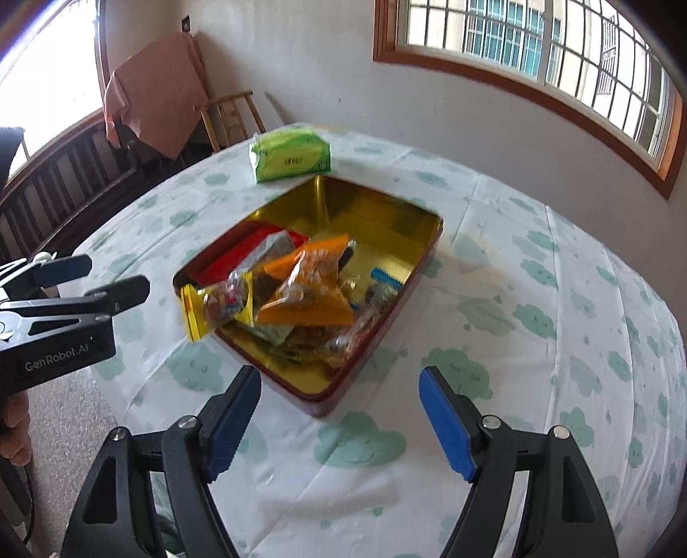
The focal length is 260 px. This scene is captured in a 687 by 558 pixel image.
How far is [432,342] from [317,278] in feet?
0.40

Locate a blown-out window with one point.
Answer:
(47, 82)

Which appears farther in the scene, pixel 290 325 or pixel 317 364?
pixel 317 364

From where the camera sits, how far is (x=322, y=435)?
0.18m

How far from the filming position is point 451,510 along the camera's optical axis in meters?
0.13

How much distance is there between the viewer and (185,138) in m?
1.60

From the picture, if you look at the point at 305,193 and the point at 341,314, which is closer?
the point at 341,314

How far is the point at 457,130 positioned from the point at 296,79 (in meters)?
0.97

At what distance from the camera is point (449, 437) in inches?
2.98

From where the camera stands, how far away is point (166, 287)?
0.859 ft

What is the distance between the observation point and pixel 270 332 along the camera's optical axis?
19.1cm

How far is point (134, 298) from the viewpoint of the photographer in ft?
0.40

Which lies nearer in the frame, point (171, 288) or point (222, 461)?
point (222, 461)

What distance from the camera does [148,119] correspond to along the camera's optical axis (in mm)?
1254

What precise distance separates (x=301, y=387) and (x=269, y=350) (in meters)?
0.04

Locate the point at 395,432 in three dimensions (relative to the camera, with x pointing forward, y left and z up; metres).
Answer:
(0.177, -0.043, -0.103)

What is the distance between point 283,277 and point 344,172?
0.32 metres

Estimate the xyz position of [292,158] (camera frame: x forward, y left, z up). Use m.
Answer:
(0.388, 0.077, 0.228)
